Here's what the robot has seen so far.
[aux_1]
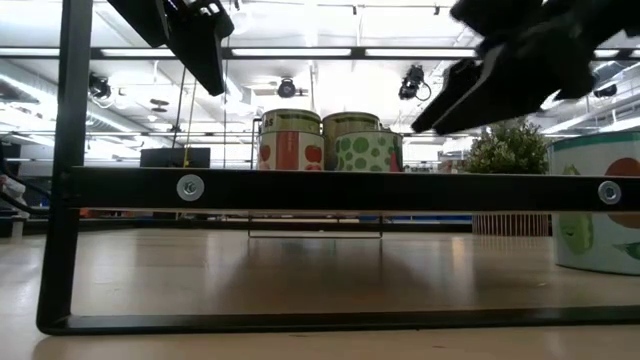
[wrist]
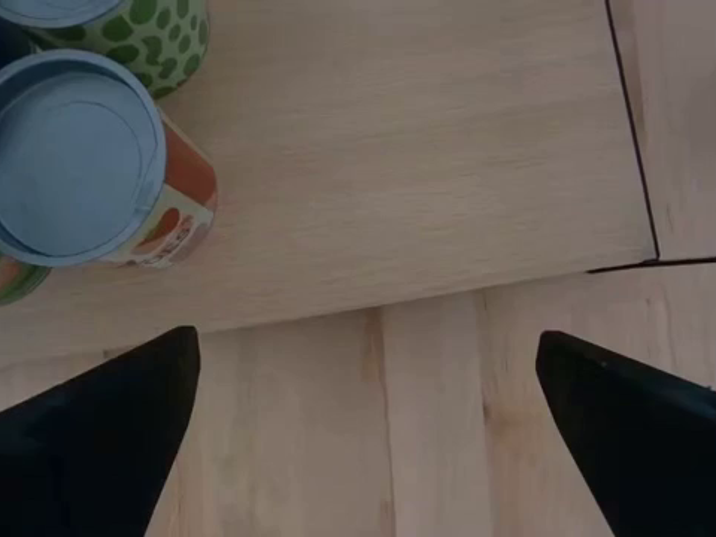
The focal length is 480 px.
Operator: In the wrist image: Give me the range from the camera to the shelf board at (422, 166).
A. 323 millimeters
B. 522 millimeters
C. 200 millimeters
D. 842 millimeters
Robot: C
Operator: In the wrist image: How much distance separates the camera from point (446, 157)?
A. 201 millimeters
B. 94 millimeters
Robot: A
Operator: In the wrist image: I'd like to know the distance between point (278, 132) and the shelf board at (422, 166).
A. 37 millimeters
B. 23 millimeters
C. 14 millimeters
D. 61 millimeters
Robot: D
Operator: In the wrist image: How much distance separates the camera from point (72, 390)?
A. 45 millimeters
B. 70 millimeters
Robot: B
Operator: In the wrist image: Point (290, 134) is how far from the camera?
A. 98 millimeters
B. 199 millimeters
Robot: B
